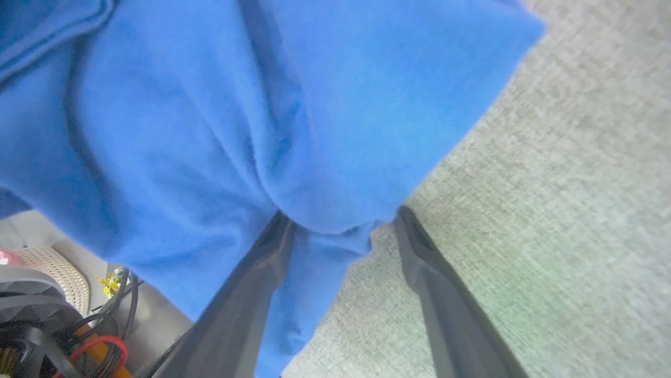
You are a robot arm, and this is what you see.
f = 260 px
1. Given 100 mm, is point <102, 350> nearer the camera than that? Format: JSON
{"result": false}
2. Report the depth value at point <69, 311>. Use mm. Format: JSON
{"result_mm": 242}
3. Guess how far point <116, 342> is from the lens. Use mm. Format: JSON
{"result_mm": 246}
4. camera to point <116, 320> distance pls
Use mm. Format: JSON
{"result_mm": 273}
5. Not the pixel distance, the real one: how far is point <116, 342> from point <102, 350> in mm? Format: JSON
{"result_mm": 17}
